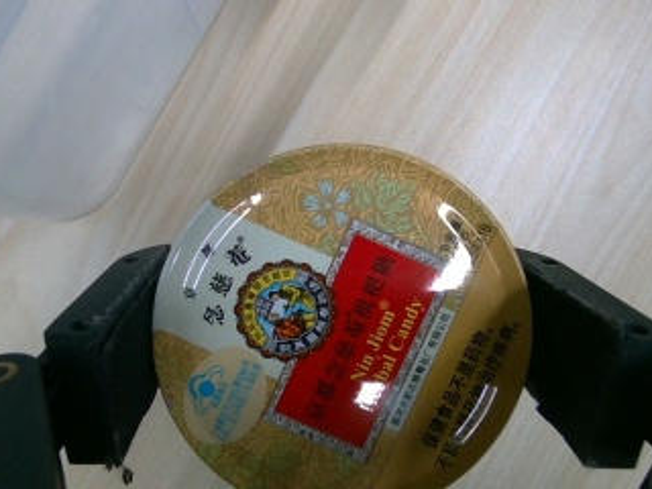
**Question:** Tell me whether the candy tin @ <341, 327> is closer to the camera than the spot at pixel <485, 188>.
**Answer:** Yes.

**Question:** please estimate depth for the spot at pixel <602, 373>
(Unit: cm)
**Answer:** Around 7.2 cm.

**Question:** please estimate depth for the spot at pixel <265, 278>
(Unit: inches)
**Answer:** Around 3.0 in.

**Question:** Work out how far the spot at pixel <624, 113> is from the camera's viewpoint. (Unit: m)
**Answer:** Around 0.177 m.

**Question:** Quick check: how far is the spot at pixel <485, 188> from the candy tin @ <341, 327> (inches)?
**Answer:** Around 4.6 in.

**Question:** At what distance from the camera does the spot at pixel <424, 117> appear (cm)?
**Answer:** Around 17.2 cm.

